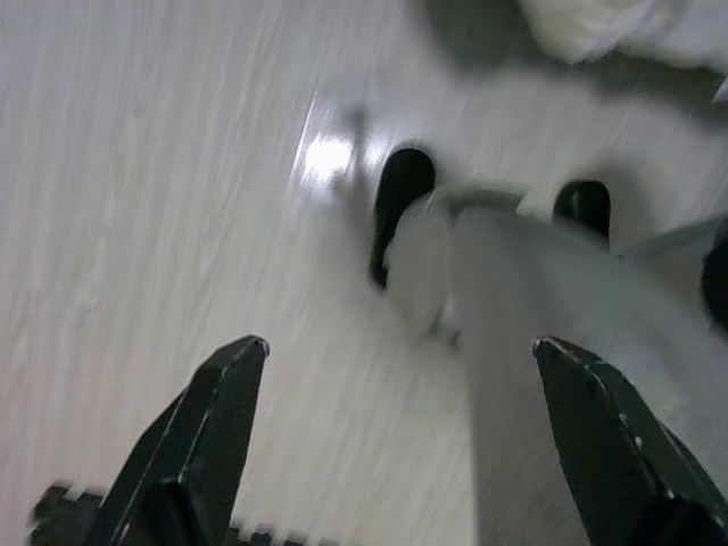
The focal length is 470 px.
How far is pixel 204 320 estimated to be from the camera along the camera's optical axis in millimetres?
659

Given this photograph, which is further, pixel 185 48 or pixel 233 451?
pixel 185 48

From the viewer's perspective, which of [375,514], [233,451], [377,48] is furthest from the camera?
[375,514]

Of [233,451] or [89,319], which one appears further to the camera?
[89,319]

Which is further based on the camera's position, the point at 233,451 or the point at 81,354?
the point at 81,354

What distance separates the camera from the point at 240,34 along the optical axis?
560mm

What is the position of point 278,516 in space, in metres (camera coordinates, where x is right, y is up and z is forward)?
(-0.142, -0.410, 0.771)

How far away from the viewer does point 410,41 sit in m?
0.560

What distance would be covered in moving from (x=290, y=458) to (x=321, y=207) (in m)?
0.402

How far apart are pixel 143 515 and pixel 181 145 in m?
0.602

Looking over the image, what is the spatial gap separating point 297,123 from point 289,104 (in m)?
0.025

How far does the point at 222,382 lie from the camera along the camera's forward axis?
0.086 m

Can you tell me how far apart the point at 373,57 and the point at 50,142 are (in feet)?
1.424

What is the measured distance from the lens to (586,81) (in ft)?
1.841

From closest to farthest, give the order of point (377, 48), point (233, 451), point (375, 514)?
1. point (233, 451)
2. point (377, 48)
3. point (375, 514)

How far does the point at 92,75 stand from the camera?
58.1 cm

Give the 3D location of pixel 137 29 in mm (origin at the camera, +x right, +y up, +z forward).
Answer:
(-276, 298, 563)

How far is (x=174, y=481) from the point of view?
6.7 centimetres

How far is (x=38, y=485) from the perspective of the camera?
740mm

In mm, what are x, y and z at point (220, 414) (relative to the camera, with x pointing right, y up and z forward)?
(-25, -25, 82)

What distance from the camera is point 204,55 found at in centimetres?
56.7

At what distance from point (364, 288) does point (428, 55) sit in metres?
0.309

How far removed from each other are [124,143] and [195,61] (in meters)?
0.143
